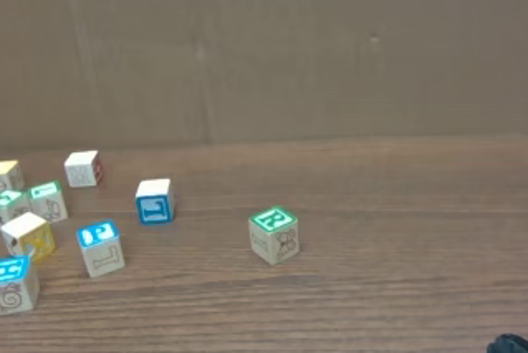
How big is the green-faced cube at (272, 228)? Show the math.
Actual size ≈ 4.2 cm
Opposite edges: (264, 210), (285, 259)
Size in the image = √((285 - 264)² + (259 - 210)²) = 53 px
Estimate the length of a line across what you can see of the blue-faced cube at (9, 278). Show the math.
Actual size ≈ 4.1 cm
Opposite edges: (6, 257), (16, 311)
Size in the image = √((16 - 6)² + (311 - 257)²) = 55 px
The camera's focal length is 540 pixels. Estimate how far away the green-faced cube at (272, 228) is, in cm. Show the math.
Depth = focal length · actual size / size in the image = 540 · 4.2 / 53 = 42.8 cm
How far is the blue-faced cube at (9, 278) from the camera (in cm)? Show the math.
Depth = focal length · actual size / size in the image = 540 · 4.1 / 55 = 40.3 cm
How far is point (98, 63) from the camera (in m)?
0.641
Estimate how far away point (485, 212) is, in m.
0.452
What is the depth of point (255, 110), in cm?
62.8
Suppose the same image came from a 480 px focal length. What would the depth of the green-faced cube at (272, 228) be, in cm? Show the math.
Depth = focal length · actual size / size in the image = 480 · 4.2 / 53 = 38.0 cm
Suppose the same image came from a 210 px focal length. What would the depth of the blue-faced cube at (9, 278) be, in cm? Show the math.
Depth = focal length · actual size / size in the image = 210 · 4.1 / 55 = 15.7 cm
